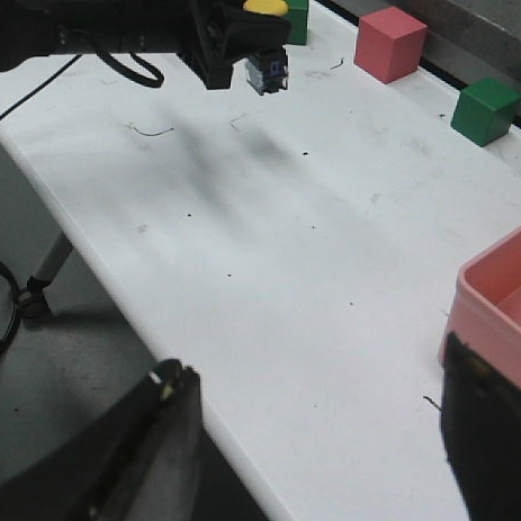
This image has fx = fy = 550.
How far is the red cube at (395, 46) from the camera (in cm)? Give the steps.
True size ≈ 8.1 cm
Edges: (358, 37), (421, 53)
Apparent size = √((421 - 358)² + (53 - 37)²) = 65 px
Distance = focal length · true size / apparent size = 550 · 8.1 / 65 = 68.5 cm
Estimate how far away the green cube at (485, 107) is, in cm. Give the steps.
True size ≈ 6.7 cm
Edges: (470, 138), (498, 82)
Apparent size = √((498 - 470)² + (138 - 82)²) = 63 px
Distance = focal length · true size / apparent size = 550 · 6.7 / 63 = 58.5 cm
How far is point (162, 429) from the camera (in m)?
0.092
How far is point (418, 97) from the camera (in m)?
0.679
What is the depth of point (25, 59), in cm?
40.8
